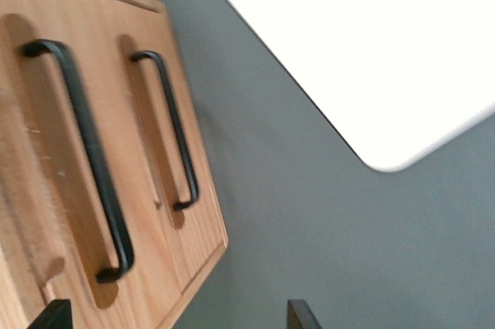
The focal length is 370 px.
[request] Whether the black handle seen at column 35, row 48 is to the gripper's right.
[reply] no
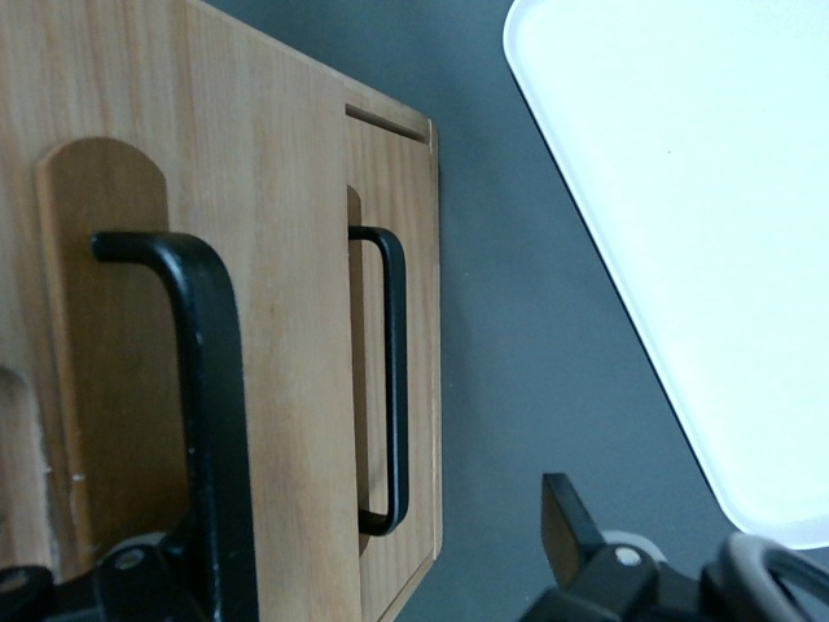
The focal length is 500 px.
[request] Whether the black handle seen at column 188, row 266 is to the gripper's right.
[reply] no
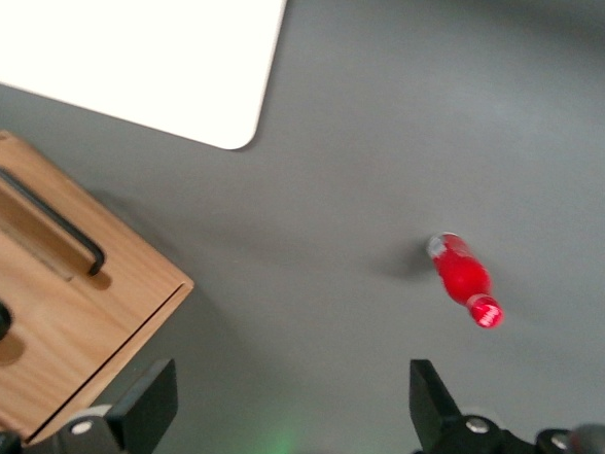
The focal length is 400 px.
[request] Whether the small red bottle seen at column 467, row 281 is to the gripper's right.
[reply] yes
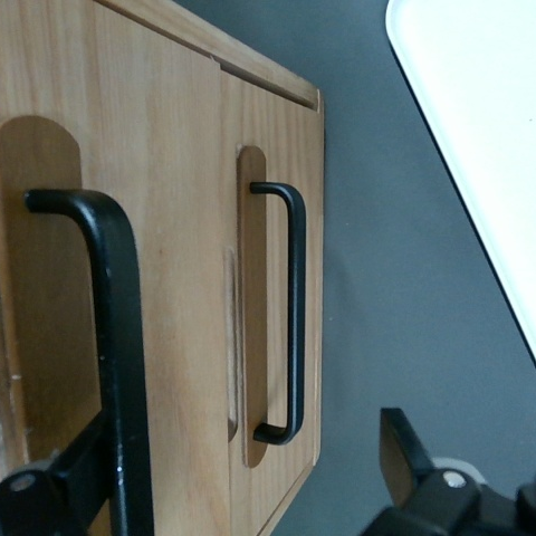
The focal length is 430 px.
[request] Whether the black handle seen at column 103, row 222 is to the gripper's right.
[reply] no
